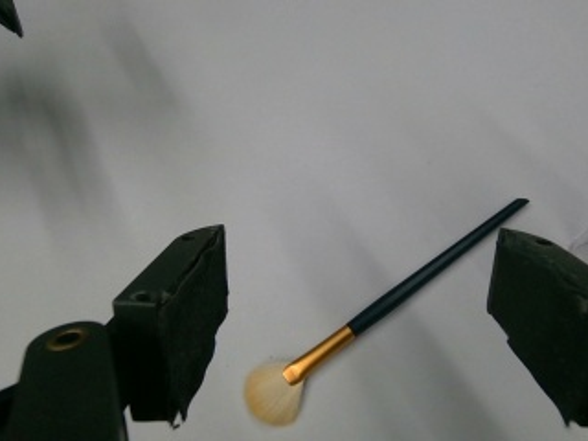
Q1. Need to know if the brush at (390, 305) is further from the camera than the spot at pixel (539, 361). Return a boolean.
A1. True

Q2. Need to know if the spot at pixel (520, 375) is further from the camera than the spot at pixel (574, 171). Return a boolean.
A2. False

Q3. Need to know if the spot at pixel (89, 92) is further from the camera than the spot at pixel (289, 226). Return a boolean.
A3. True

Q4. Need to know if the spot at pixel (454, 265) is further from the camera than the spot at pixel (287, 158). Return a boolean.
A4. False

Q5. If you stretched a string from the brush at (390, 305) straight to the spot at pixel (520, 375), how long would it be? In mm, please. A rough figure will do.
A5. Around 60 mm, point to point.

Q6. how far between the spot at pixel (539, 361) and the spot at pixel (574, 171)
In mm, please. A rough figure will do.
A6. roughly 160 mm

